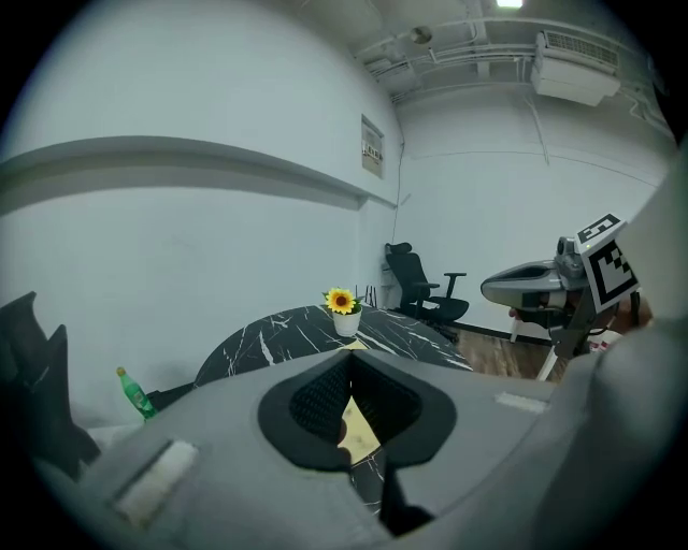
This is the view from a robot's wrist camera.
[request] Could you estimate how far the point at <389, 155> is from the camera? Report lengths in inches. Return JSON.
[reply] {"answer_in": 62}
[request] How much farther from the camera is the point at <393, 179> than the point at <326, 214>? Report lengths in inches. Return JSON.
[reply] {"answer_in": 22}
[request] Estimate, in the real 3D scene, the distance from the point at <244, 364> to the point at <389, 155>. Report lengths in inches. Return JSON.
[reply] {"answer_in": 84}
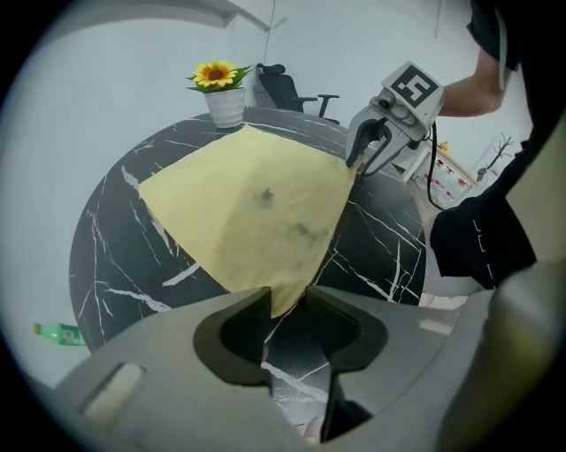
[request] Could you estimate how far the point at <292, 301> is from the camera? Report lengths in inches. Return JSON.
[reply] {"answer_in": 4}
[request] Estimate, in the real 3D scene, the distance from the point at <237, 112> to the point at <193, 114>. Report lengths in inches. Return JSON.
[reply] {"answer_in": 30}
